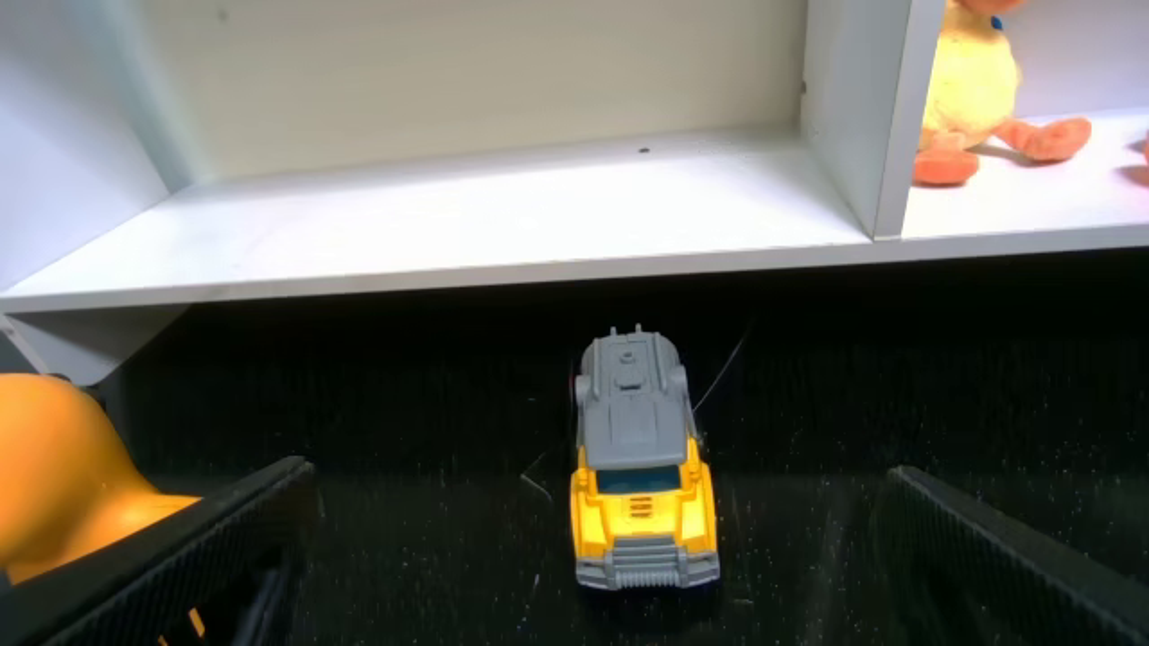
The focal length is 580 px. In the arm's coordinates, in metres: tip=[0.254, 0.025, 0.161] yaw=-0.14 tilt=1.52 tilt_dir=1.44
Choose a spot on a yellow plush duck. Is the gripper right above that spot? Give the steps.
Yellow plush duck: pixel (979, 90)
Spot straight below the gripper: below the picture
Offset right in the picture ≈ 0.215 m
Offset up in the picture ≈ 0.289 m
Picture right, in the arm's axes = (cos(yaw), sin(yaw)) = (cos(-0.14), sin(-0.14)) = (0.990, -0.140)
Picture up, in the arm's axes = (-sin(yaw), cos(yaw)) = (0.140, 0.990)
Move = offset right * picture right + offset up * picture up = 0.215 * (0.990, -0.140) + 0.289 * (0.140, 0.990) = (0.253, 0.256) m
Target = tip + move = (0.254, 0.025) + (0.253, 0.256) = (0.507, 0.281) m
Distance to move = sqrt(0.253^2 + 0.256^2) = 0.360 m
Lined up (within 0.02 m)? 0.360 >= 0.02, so no
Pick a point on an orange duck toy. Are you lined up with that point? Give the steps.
Orange duck toy: pixel (52, 476)
Spot straight below the gripper: below the picture
Offset right in the picture ≈ -0.178 m
Offset up in the picture ≈ 0.063 m
Picture right, in the arm's axes = (cos(yaw), sin(yaw)) = (cos(-0.14), sin(-0.14)) = (0.990, -0.140)
Picture up, in the arm's axes = (-sin(yaw), cos(yaw)) = (0.140, 0.990)
Move = offset right * picture right + offset up * picture up = -0.178 * (0.990, -0.140) + 0.063 * (0.140, 0.990) = (-0.167, 0.087) m
Target = tip + move = (0.254, 0.025) + (-0.167, 0.087) = (0.087, 0.112) m
Distance to move = sqrt((-0.167)^2 + 0.087^2) = 0.188 m
Lined up (within 0.02 m)? 0.188 >= 0.02, so no
